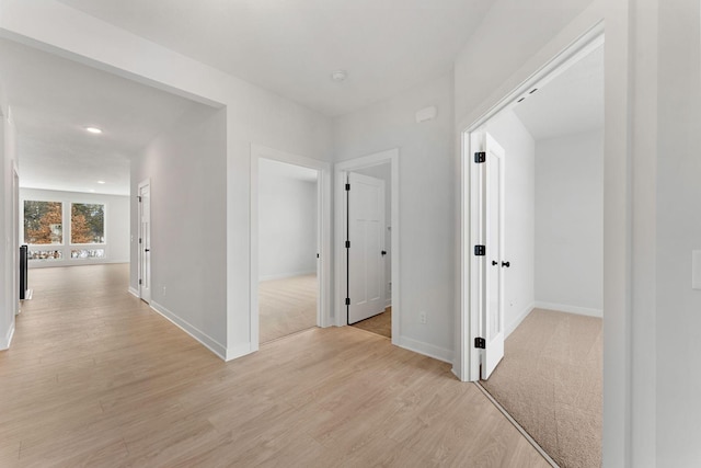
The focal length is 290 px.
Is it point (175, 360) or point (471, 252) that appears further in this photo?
point (175, 360)

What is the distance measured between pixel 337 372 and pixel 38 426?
78.1 inches

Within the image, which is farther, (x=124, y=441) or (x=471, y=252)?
(x=471, y=252)

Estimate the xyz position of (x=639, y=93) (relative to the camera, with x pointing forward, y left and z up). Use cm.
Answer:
(96, -97, 47)

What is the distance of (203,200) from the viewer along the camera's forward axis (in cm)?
318

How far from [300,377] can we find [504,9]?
301 centimetres

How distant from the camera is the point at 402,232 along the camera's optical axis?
3.08 meters

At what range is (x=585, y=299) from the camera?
4.42 meters

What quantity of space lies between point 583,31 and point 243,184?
2.68 m

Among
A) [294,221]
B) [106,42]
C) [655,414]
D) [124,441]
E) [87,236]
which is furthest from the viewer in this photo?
[87,236]

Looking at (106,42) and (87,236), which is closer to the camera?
(106,42)

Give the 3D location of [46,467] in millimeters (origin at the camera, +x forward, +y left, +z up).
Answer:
(1493, 1580, -1212)

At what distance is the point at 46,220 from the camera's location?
998 cm

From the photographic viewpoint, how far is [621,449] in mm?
1026

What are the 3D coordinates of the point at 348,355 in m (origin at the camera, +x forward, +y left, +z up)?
(2.86, 0.02, -1.21)

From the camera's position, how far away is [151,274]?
15.3 ft

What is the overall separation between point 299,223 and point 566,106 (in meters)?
6.68

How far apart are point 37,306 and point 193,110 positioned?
14.2ft

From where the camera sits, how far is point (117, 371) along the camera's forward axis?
100 inches

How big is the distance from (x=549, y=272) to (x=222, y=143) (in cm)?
515

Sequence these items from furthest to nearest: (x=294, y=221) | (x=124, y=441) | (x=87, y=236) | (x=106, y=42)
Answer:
(x=87, y=236), (x=294, y=221), (x=106, y=42), (x=124, y=441)

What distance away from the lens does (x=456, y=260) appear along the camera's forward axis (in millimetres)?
2537

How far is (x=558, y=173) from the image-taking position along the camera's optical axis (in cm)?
465
